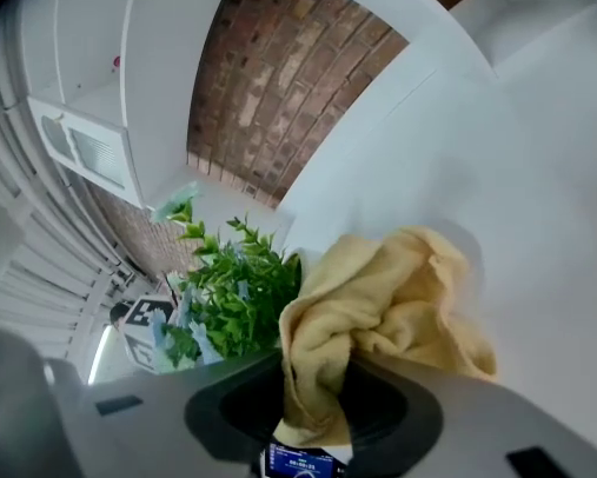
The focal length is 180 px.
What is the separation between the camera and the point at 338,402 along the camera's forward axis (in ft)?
0.252

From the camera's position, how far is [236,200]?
2.264 ft

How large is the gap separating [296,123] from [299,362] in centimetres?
61.9

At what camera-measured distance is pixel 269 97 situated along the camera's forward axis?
1.557ft

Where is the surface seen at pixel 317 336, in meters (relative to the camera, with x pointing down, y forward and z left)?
(0.050, 0.083, -0.009)

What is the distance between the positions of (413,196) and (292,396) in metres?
0.232

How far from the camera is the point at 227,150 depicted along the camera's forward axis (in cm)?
65.4

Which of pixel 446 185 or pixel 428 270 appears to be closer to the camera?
pixel 428 270

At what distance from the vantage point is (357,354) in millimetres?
79

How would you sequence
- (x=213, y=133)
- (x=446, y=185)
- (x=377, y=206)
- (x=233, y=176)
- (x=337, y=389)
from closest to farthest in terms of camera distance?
(x=337, y=389) → (x=446, y=185) → (x=377, y=206) → (x=213, y=133) → (x=233, y=176)

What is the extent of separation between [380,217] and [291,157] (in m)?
0.488

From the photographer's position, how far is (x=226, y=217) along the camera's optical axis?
0.637 m

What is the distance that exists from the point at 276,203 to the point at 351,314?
0.771 m

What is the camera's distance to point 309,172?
0.563m

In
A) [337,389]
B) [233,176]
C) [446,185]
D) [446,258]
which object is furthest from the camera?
[233,176]

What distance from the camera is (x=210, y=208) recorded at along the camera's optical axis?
620mm

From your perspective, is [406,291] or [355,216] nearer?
[406,291]

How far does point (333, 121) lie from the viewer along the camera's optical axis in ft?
1.607

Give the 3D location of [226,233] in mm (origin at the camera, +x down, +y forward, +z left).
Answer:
(-21, 606, 250)

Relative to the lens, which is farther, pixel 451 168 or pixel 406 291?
pixel 451 168

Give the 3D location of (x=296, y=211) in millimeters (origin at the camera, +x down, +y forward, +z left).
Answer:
(-110, 705, 10)

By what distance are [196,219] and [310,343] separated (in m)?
0.623
